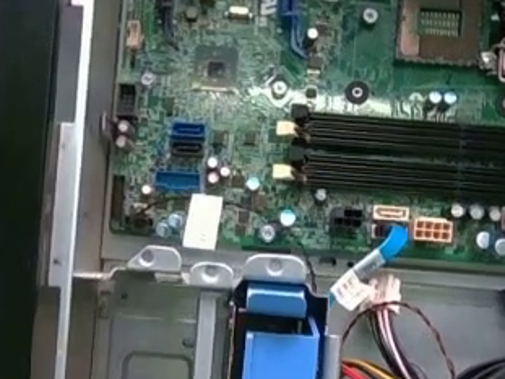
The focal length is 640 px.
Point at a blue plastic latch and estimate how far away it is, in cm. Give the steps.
Location: (280, 368)
Edges: (242, 368), (318, 375)
Apparent span = sqrt((318 - 242)^2 + (375 - 368)^2) = 76 px
Actual span ≈ 2.2 cm
Distance from the camera = focal length * actual span / apparent span = 640 * 2.2 / 76 = 18.5 cm
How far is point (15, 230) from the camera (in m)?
0.170
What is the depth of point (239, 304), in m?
0.187
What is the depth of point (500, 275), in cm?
33.1
